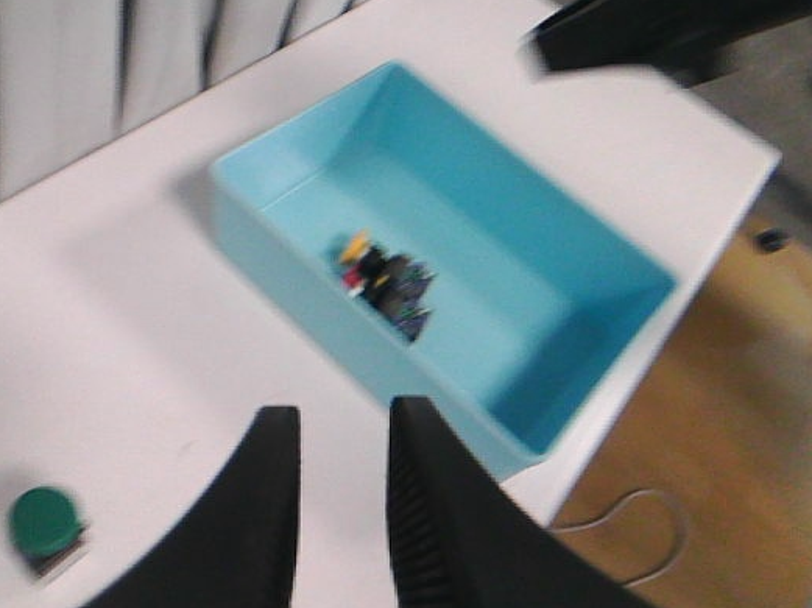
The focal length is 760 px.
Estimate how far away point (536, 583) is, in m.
0.071
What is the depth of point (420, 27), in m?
0.896
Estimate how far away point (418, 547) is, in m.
0.093
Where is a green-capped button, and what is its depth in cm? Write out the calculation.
Position in the image: (44, 523)
Edge pixels: (31, 489), (54, 552)
Apparent size = sqrt((54 - 31)**2 + (552 - 489)**2) = 67 px
Physical size ~ 3.8 cm
Distance = focal length * physical size / apparent size = 760 * 3.8 / 67 = 43.1 cm
